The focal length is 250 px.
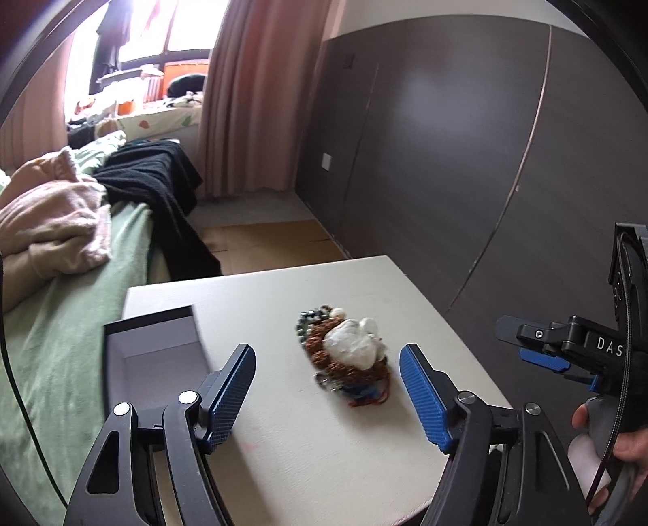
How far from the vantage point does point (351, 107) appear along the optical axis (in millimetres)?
978

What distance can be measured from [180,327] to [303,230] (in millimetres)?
1192

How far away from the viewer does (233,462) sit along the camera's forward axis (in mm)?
159

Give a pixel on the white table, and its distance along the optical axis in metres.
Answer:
(284,465), 0.168 metres

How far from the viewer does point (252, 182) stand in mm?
1502

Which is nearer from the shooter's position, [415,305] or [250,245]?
[415,305]

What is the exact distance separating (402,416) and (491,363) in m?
0.538

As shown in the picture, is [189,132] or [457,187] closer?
[457,187]

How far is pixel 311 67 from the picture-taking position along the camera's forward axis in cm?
109.5

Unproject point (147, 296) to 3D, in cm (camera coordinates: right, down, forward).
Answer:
(-23.9, 2.0, 27.2)

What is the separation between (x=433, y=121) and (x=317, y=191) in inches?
34.81

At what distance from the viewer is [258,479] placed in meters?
0.153

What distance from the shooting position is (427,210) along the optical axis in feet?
2.405

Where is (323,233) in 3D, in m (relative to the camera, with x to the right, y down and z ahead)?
(-0.012, -0.263, 1.361)

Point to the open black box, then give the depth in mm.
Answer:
(150, 356), 209 mm

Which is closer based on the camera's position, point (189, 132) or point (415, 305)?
point (415, 305)

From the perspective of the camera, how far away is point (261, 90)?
43.08 inches

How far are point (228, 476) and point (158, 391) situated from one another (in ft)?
0.345

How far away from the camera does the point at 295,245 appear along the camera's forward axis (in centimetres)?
122.9
